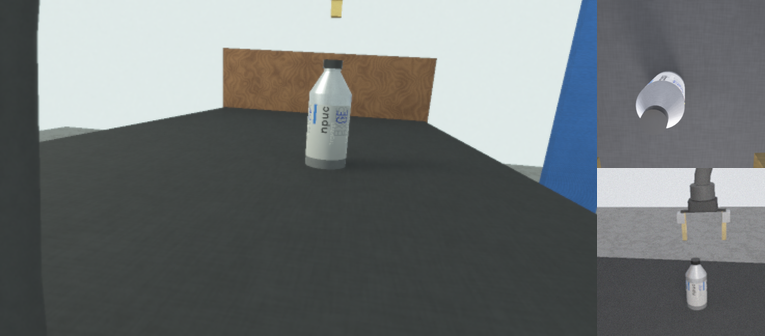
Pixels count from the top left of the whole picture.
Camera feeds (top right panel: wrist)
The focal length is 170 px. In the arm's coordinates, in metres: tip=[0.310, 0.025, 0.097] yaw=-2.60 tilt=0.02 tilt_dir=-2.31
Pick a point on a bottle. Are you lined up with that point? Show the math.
Bottle: at (661, 103)
Spot straight below the gripper: (681, 108)
Error right in the image ≈ -0.023 m
Error up in the image ≈ 0.016 m
Image right, in the arm's axes = (cos(yaw), sin(yaw)) = (cos(-2.60), sin(-2.60)) = (-0.857, -0.516)
Image up, in the arm's axes = (-sin(yaw), cos(yaw)) = (0.516, -0.857)
Move = error right × image right + error up × image up = -0.023 × (-0.857, -0.516) + 0.016 × (0.516, -0.857) = (0.028, -0.002) m
Target = tip + move = (0.310, 0.025) + (0.028, -0.002) = (0.338, 0.023) m
Distance to move = √(0.028² + (-0.002)²) = 0.028 m
Lined up (within 0.02 m)? 0.028 ≥ 0.02, so no
